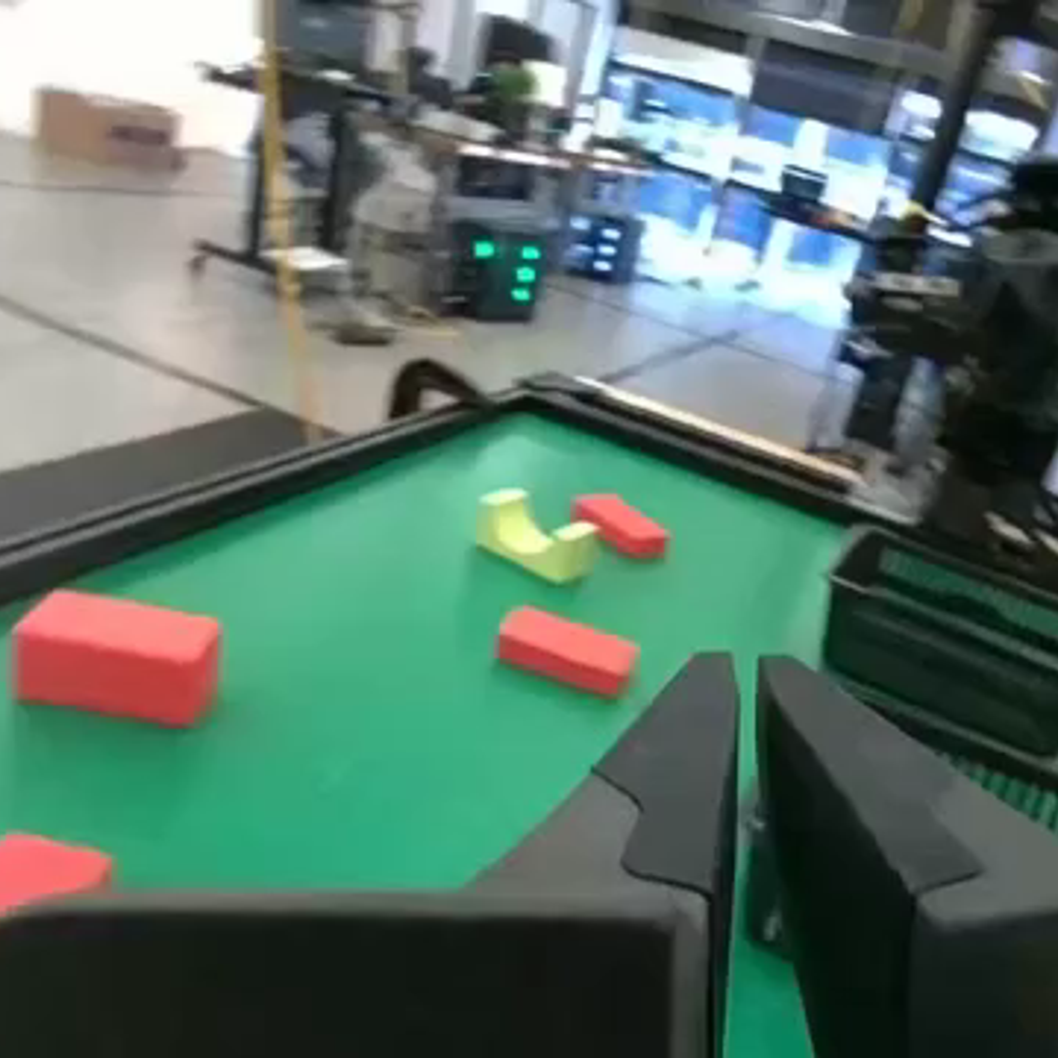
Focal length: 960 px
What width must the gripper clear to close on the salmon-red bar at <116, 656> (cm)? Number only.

4.1

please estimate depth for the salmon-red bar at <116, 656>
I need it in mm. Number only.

342

